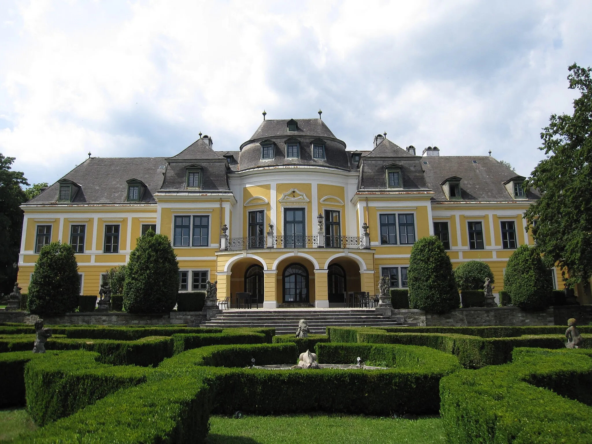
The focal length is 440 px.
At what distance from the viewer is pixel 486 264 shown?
1062 inches

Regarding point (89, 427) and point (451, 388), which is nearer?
point (89, 427)

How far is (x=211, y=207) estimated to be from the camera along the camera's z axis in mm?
28859

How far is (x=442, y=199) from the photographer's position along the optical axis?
105ft

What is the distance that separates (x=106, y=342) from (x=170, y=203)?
59.0ft

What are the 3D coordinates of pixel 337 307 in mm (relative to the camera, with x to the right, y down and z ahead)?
(2654, 5409, 28125)

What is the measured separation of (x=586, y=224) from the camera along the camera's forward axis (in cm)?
2070

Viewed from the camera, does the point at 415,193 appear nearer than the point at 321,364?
No

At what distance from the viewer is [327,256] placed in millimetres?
25578

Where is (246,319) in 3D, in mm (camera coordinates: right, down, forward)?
(-2390, 4704, 21344)

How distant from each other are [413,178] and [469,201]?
196 inches

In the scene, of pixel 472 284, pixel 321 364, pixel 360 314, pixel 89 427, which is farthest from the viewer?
pixel 472 284

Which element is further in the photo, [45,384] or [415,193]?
[415,193]

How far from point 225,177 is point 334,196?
7.41m

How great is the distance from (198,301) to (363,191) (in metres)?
12.9

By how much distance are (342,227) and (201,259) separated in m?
9.54

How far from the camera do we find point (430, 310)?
22.0 m

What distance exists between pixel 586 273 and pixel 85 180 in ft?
106

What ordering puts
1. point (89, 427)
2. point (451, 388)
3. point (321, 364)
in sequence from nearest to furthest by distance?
point (89, 427) < point (451, 388) < point (321, 364)

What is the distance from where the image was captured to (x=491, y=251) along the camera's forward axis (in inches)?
1211

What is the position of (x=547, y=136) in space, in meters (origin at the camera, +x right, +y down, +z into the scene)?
(12.95, -4.43, 22.78)

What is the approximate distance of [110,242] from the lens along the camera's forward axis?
30359 millimetres

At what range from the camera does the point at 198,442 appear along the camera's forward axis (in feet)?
18.3
